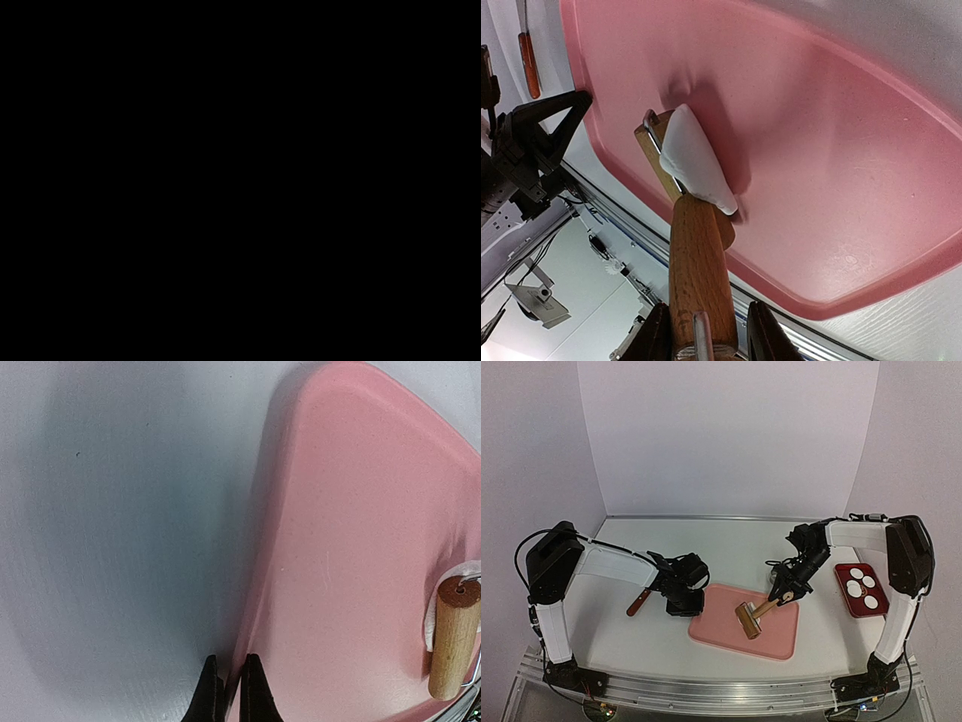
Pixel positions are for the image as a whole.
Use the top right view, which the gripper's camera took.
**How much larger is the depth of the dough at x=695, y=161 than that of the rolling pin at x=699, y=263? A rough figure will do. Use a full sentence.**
The difference in camera distance, the dough at x=695, y=161 minus the rolling pin at x=699, y=263, is 37 mm.

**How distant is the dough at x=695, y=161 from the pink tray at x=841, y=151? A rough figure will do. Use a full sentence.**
As the crow flies, the pink tray at x=841, y=151 to the dough at x=695, y=161 is 74 mm.

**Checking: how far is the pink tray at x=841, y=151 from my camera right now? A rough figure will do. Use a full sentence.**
Seen from the camera, the pink tray at x=841, y=151 lies at a depth of 107 mm.

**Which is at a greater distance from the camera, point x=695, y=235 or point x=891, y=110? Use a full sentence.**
Depth comparison of point x=695, y=235 and point x=891, y=110: the farther is point x=695, y=235.

